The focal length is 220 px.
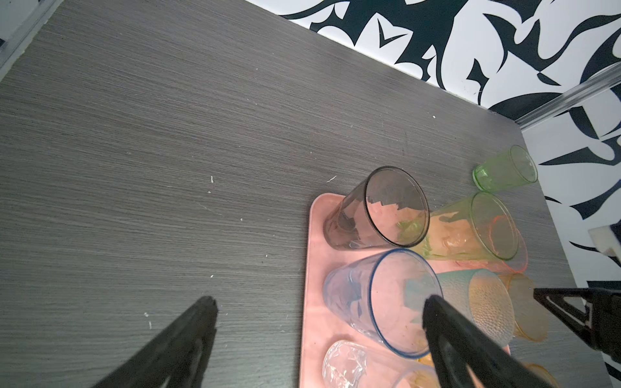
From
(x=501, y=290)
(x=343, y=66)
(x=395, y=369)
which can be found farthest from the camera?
(x=343, y=66)

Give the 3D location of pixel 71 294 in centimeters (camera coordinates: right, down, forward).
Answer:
(-24.8, 10.3, 21.8)

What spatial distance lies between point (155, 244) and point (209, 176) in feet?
0.329

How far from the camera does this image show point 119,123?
284 mm

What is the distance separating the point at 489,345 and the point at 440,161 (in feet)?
1.672

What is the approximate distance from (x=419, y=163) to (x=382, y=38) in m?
0.306

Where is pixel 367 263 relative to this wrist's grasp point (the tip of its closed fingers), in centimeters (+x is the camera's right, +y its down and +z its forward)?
(5.0, 2.1, 12.1)

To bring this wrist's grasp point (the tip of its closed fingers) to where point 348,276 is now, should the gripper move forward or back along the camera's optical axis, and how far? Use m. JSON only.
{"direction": "forward", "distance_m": 0.142}

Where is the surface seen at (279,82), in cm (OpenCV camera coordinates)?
(-7.3, -18.0, 40.7)

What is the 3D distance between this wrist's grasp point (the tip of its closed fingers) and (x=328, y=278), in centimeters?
21.9

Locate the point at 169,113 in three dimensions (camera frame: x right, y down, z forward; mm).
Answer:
(-216, -98, 313)

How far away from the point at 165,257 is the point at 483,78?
838mm

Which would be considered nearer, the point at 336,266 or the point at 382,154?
the point at 336,266

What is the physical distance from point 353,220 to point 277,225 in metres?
0.126

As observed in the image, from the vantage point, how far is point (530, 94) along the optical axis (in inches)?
26.17

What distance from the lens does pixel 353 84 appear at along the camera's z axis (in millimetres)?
483

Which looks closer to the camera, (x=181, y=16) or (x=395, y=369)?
(x=395, y=369)

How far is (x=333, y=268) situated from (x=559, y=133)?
84.7 cm

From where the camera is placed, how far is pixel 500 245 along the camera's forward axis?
0.290 m

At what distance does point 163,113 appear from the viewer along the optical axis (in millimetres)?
310

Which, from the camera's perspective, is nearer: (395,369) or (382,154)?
(395,369)

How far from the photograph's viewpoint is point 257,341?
0.261 m

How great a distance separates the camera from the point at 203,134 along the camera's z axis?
0.321m

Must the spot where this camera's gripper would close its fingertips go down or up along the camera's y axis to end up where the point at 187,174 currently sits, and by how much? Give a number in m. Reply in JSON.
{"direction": "up", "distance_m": 0.065}

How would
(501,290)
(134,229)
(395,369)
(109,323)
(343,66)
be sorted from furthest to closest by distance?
(343,66), (395,369), (501,290), (134,229), (109,323)

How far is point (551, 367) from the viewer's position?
418 mm

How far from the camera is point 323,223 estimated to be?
337mm
